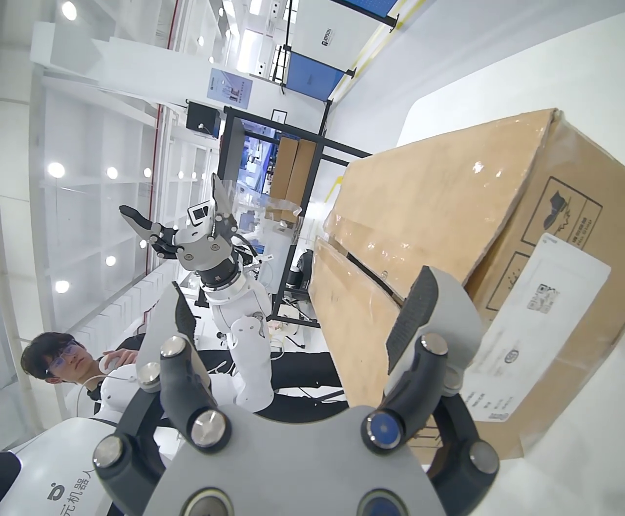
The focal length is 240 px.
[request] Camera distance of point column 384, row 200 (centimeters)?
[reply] about 23.0 cm
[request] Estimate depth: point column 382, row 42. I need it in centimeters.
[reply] about 210.1 cm
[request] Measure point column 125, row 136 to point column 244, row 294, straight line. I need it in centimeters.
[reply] about 559.3 cm
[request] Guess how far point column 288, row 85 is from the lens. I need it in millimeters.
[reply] about 3160 mm
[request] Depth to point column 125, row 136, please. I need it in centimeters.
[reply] about 426.4 cm
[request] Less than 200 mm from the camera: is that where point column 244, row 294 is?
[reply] no
